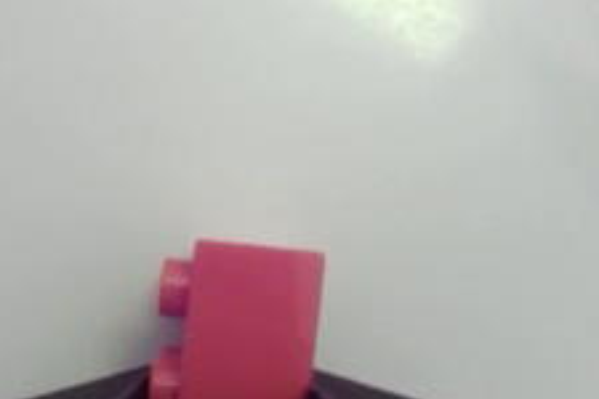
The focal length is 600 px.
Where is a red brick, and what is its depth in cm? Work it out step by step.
Position in the image: (243, 341)
Endpoints: (171, 343), (311, 357)
Apparent size = sqrt((311 - 171)^2 + (357 - 343)^2) = 141 px
True size: about 2.3 cm
Depth = focal length * true size / apparent size = 600 * 2.3 / 141 = 9.8 cm
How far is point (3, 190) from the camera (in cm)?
11.7
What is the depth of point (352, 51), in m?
0.122
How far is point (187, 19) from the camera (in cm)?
12.2
